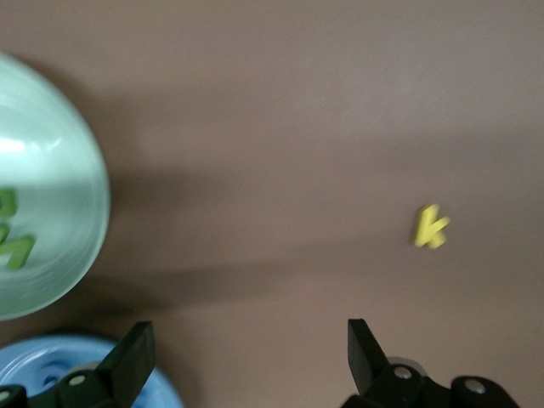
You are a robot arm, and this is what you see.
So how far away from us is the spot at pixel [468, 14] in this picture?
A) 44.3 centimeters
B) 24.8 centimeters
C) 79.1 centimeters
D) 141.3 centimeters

B) 24.8 centimeters

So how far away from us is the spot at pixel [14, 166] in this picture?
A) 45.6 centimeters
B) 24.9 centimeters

B) 24.9 centimeters

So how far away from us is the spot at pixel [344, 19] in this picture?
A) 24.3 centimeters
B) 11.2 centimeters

A) 24.3 centimeters

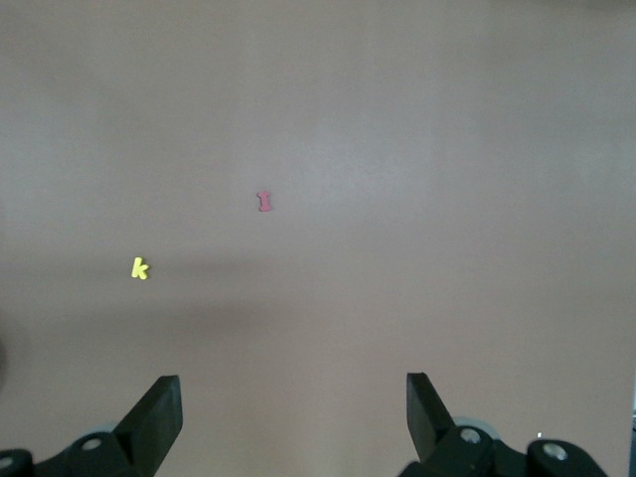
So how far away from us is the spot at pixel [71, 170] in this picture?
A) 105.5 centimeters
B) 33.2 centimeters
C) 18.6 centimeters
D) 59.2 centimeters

D) 59.2 centimeters

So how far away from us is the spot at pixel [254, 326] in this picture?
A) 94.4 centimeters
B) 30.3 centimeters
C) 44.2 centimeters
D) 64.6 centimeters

D) 64.6 centimeters

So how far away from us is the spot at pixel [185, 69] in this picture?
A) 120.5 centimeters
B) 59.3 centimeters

B) 59.3 centimeters

